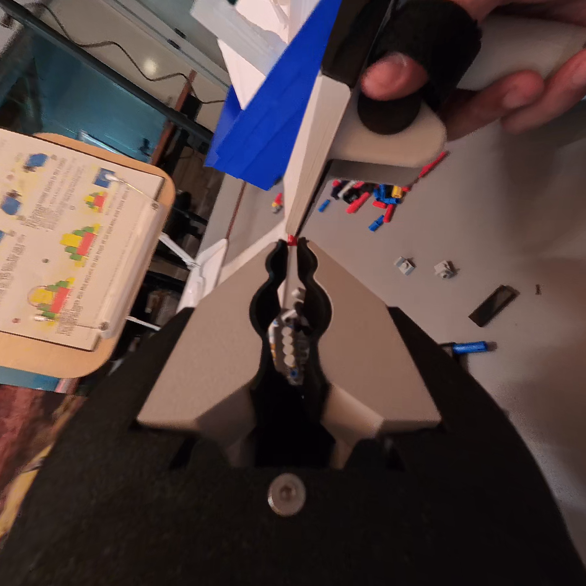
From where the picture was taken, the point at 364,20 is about 0.11 metres away.
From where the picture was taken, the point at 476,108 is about 0.14 metres away.
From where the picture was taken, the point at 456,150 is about 0.22 metres away.
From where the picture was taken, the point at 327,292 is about 0.10 metres away.
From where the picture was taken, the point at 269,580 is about 0.04 metres away.
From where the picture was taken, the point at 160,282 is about 1.87 metres away.
